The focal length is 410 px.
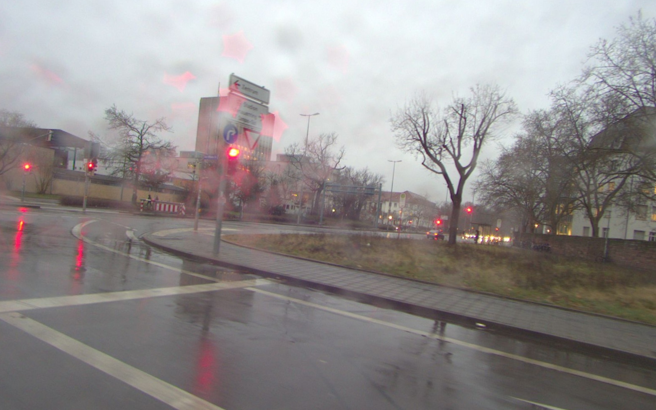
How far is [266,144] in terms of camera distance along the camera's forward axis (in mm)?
12964

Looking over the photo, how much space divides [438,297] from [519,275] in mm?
5869

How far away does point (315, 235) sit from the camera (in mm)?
20788

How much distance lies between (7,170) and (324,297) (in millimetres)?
56662

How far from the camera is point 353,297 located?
890 centimetres

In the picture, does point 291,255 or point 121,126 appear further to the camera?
point 121,126

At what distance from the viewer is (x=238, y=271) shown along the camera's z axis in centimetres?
1062

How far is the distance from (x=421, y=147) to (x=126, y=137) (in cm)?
4378

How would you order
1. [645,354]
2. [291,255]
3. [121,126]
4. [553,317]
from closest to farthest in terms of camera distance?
[645,354], [553,317], [291,255], [121,126]

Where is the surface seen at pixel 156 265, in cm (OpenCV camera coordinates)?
(-416, 140, 984)

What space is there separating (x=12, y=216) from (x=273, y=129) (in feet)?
38.4

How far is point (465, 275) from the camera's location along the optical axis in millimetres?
12337

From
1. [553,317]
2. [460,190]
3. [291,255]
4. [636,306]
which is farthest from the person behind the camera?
[460,190]

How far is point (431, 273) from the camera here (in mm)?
12395

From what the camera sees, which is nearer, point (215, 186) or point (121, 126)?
point (215, 186)

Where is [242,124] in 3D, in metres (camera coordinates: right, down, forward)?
(-2.62, -2.35, 12.62)

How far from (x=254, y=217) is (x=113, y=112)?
46880mm

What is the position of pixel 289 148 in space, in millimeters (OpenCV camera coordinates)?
(-1250, -1739, 13246)

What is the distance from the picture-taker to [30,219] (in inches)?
626

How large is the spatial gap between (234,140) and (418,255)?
352 inches

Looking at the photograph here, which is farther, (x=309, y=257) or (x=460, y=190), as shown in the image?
(x=460, y=190)

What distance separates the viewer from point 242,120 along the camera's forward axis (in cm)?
1264

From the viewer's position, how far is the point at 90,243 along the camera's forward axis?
12054mm
